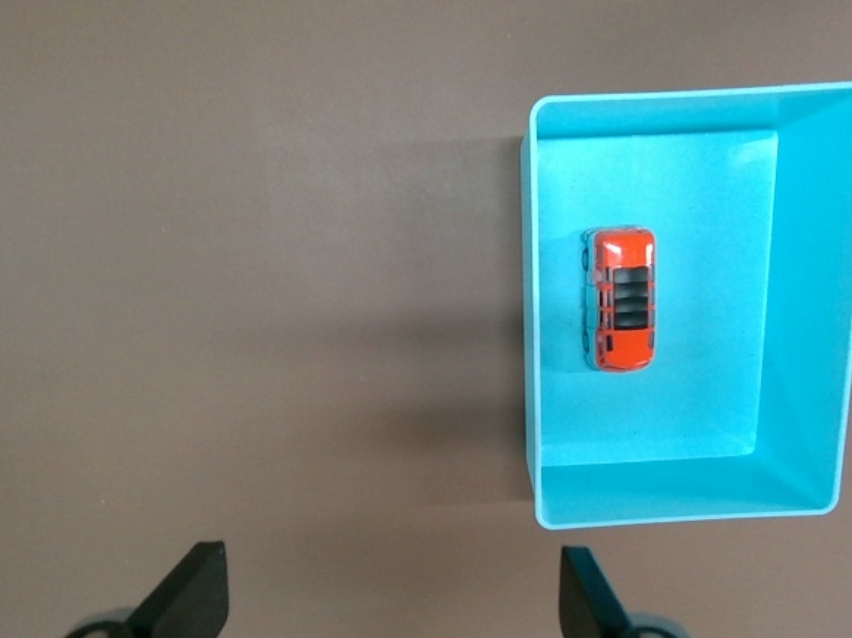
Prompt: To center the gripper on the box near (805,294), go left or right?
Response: Right, as far as I can tell.

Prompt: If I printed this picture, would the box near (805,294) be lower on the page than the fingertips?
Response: No.

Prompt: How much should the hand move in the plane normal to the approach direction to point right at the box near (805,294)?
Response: Go 31.4 centimetres to the right and 7.4 centimetres up.

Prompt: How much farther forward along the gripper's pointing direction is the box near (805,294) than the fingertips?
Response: Estimated 30.1 centimetres.

